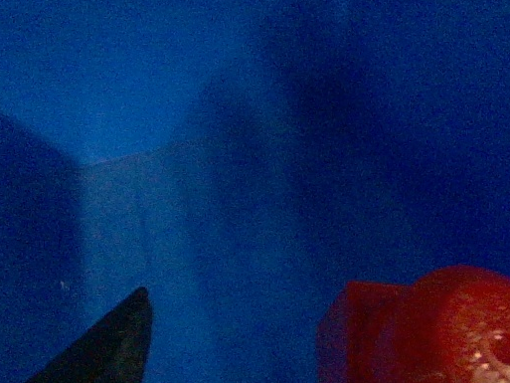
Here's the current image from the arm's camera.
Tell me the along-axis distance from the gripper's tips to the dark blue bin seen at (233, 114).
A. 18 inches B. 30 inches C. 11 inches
C
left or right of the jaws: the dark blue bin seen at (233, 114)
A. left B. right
A
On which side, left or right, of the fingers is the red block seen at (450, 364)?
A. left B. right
B
